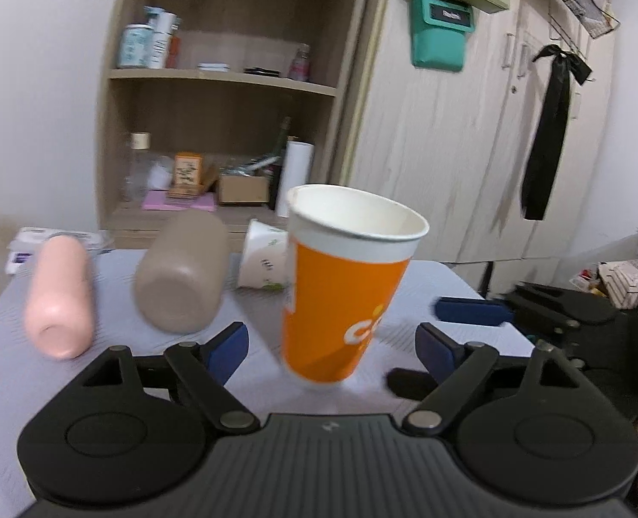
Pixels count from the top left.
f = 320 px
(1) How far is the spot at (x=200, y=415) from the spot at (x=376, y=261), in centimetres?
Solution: Approx. 12.3 centimeters
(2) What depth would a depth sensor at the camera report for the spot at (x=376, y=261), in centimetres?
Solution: Approx. 16.7 centimeters
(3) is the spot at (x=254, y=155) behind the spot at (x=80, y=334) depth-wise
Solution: Yes
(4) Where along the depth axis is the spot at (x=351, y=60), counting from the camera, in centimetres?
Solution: Approx. 55.9 centimeters
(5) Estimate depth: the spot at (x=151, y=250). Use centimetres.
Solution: Approx. 22.7 centimeters
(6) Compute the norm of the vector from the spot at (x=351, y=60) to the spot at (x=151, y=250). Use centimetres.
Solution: Approx. 55.4 centimeters
